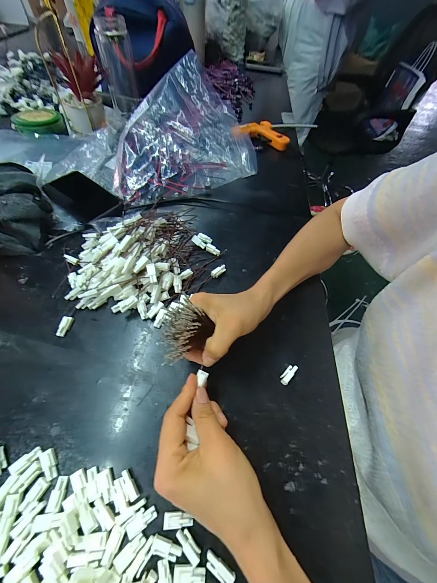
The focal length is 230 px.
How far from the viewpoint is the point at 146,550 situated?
0.625 ft

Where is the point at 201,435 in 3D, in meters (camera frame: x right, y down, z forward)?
(-0.014, 0.120, 0.195)

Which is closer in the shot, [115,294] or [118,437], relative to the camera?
[118,437]

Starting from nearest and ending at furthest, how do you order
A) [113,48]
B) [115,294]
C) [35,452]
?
[35,452] < [115,294] < [113,48]

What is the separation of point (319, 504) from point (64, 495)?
0.233 m

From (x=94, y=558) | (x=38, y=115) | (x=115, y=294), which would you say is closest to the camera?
(x=94, y=558)

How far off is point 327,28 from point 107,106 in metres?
1.101

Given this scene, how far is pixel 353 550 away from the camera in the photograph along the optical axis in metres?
0.201

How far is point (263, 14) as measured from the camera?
973 millimetres

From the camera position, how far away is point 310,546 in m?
0.201

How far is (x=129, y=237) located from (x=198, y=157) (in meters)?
0.308

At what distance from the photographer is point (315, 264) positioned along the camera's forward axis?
1.087 ft

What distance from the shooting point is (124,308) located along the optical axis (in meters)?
0.297

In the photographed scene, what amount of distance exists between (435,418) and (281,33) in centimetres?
154.5

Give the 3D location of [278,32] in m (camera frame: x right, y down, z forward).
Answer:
(0.272, -1.179, 1.062)

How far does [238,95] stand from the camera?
0.741 m

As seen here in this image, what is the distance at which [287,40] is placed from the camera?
1.041m

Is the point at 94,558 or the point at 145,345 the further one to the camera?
the point at 145,345

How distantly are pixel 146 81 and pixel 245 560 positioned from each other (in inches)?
32.83

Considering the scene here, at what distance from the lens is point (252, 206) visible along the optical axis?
456 mm

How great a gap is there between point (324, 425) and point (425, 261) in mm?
193

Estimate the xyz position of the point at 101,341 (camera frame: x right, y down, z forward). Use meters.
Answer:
(-0.148, 0.062, 0.293)

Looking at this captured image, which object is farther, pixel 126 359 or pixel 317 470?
pixel 126 359
